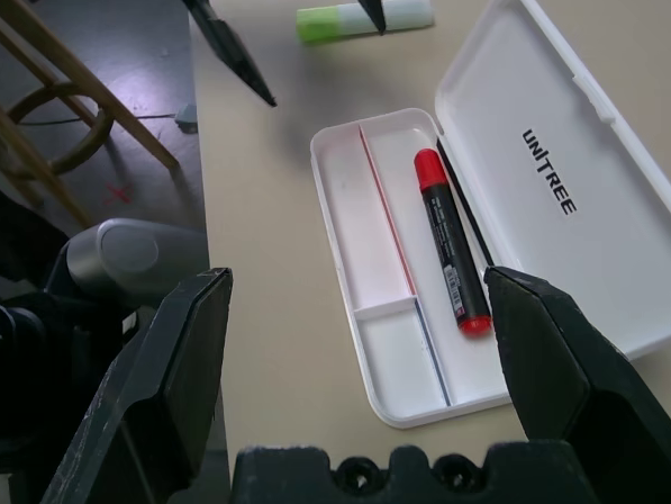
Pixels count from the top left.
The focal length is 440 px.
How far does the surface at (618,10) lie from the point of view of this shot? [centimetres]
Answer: 34.7 centimetres, roughly.
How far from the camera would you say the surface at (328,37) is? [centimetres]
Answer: Around 37.1 centimetres.
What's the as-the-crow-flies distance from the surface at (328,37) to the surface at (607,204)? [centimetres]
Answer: Estimated: 26.7 centimetres.
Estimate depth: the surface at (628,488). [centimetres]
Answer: The depth is 7.2 centimetres.
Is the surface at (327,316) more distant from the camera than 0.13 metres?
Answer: yes
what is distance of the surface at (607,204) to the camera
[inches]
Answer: 7.7 inches or so.
